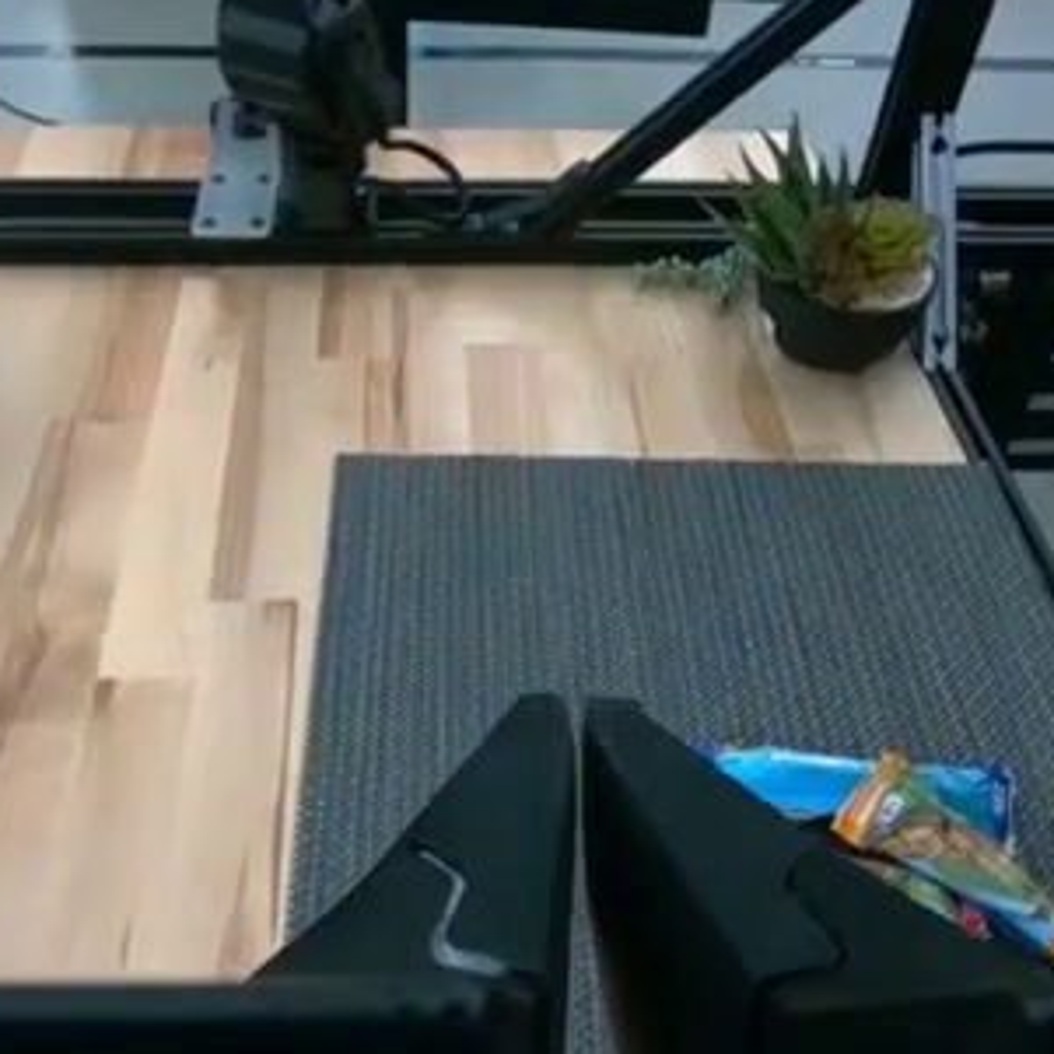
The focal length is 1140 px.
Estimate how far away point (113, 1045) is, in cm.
3.5
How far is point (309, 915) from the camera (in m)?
0.434
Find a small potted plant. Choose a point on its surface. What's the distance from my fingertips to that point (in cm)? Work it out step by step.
Where the fingertips would meet: pixel (577, 745), depth ~ 11.0 cm
Small potted plant: pixel (838, 243), depth ~ 62.9 cm
Forward = object depth - fingertip depth = 62.9 - 11.0 = 51.9 cm
Right of the fingertips ~ 19.4 cm
Down from the fingertips ~ -18.8 cm
Total distance = sqrt(forward**2 + right**2 + down**2) = sqrt(51.9**2 + 19.4**2 + (-18.8)**2) = 58.5 cm
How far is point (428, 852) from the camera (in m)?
0.073
